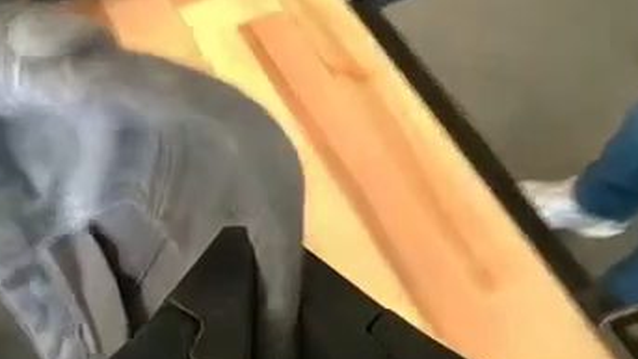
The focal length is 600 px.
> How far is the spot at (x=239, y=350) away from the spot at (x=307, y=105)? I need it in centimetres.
Somewhere around 40.4 cm.
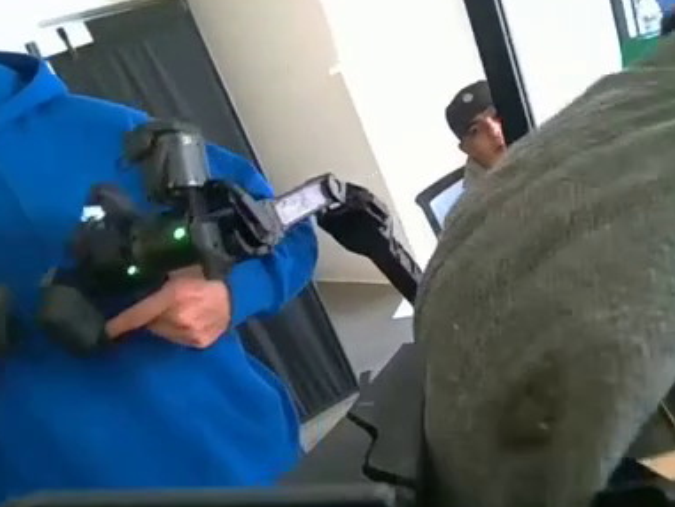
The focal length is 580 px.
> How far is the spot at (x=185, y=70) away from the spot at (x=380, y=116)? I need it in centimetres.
Somewhere around 132.8 cm.
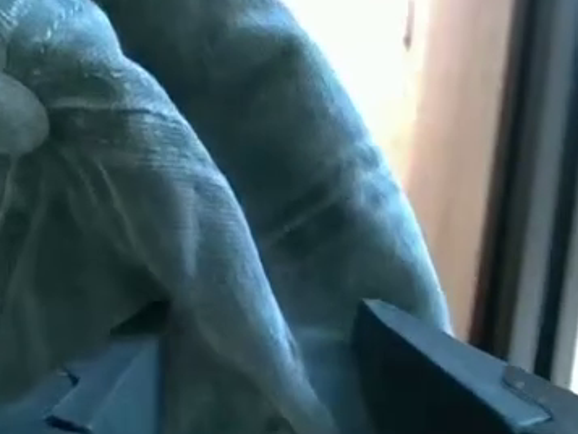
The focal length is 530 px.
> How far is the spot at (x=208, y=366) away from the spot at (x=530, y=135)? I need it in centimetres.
Somewhere around 11.0 cm.
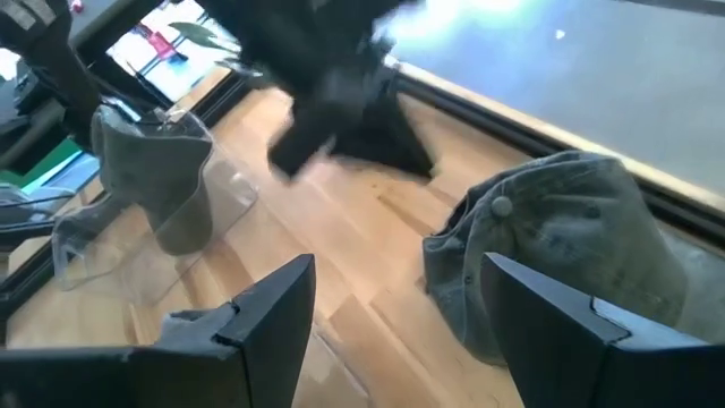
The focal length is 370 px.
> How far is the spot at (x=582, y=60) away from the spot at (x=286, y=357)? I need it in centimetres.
Somewhere around 178.8 cm.
